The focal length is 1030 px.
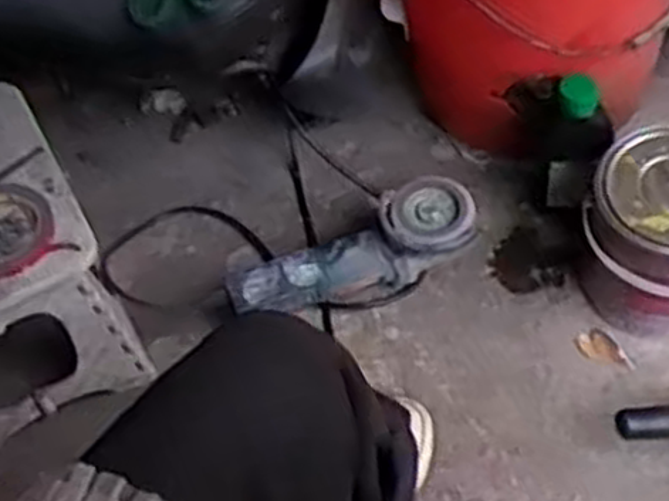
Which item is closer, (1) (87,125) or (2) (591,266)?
(2) (591,266)

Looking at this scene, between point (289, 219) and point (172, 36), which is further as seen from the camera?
point (289, 219)

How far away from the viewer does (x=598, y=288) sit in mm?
1167

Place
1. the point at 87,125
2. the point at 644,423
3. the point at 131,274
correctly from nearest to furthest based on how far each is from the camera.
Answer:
1. the point at 644,423
2. the point at 131,274
3. the point at 87,125

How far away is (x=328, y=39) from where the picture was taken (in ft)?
3.894

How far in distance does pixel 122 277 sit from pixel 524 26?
559 millimetres

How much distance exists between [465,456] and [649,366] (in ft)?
0.737

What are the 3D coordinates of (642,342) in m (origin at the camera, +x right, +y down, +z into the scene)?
(0.337, 0.101, 1.137)

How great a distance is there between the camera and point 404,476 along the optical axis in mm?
781

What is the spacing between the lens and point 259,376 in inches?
22.96

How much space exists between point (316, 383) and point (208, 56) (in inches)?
26.60

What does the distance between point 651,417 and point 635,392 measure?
0.273 feet

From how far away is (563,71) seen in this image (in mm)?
1157

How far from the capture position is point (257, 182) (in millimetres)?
1329

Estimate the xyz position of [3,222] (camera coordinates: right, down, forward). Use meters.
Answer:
(-0.317, -0.027, 0.982)

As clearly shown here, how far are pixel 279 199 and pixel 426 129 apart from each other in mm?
224

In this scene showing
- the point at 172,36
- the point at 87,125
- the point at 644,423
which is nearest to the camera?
the point at 644,423

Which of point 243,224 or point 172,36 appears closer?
point 172,36

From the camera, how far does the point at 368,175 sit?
137.8cm

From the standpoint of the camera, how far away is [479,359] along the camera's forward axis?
1141 mm

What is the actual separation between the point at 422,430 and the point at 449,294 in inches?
7.99

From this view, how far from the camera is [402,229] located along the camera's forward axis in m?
1.158

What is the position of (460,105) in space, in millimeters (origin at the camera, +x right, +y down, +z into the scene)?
(154, -177, 1251)
